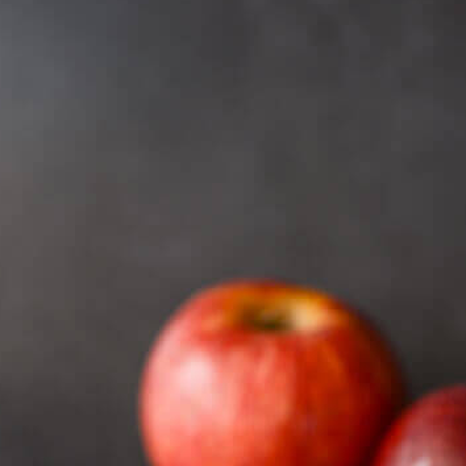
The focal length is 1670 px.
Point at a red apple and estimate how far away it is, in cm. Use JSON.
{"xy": [266, 395], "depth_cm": 49.4}
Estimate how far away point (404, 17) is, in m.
0.613
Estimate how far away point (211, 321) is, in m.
0.515
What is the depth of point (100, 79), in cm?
63.3
